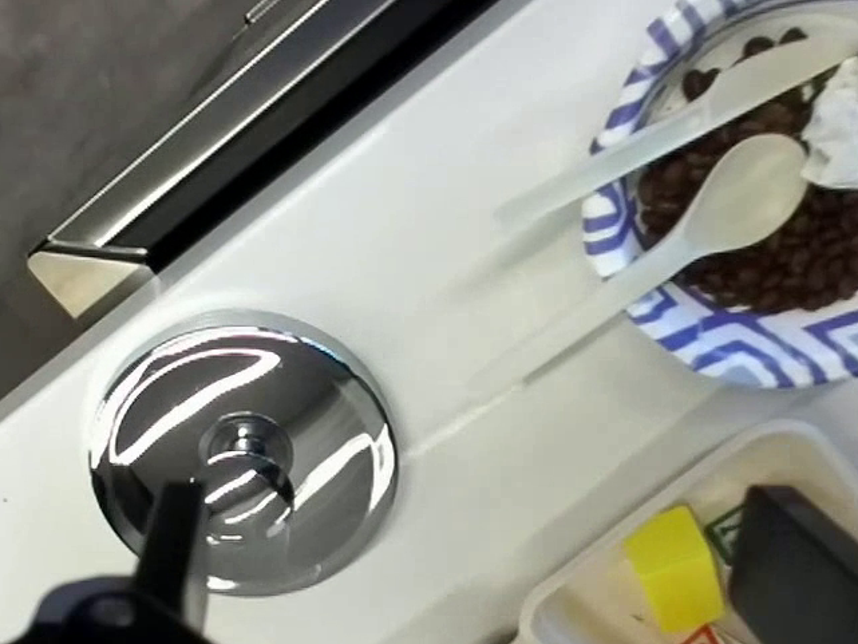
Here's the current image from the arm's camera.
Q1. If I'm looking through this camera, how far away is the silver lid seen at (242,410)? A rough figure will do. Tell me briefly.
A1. Estimated at 40 cm.

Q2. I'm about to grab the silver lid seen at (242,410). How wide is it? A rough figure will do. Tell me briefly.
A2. It measures about 13 cm.

